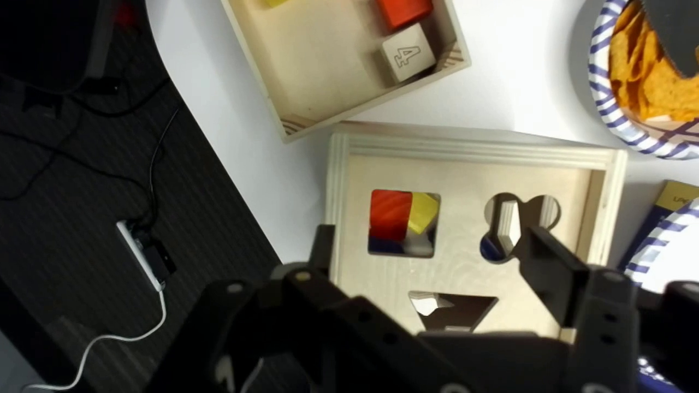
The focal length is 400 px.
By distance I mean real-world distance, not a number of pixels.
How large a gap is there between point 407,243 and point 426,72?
13.9cm

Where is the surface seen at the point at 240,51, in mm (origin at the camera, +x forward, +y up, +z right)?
(310, 114, -87)

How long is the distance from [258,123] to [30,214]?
1235 mm

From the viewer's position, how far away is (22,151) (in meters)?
1.142

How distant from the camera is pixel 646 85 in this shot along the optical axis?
28.4cm

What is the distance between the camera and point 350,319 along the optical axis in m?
0.091

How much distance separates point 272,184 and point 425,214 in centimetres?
15.9

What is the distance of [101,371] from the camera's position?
51.41 inches

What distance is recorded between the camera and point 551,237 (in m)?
0.146

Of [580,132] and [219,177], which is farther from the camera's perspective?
[219,177]

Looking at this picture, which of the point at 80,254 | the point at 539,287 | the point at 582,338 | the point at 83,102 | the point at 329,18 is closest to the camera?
the point at 582,338

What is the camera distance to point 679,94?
297 millimetres

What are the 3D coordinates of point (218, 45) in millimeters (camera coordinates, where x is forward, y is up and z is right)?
(310, 119, -103)

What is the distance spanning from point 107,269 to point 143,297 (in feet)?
0.445

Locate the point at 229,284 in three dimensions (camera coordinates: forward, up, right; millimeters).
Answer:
(111, -24, -34)

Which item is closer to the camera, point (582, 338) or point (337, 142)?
point (582, 338)

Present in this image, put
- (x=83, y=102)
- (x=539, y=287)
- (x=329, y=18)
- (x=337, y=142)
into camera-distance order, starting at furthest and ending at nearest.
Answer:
(x=83, y=102), (x=329, y=18), (x=337, y=142), (x=539, y=287)

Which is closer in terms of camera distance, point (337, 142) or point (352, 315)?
point (352, 315)

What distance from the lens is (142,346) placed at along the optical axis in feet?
4.217

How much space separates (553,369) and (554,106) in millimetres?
282

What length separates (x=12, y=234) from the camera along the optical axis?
1203 millimetres

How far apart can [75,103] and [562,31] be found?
4.020 ft

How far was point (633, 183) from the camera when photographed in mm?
328
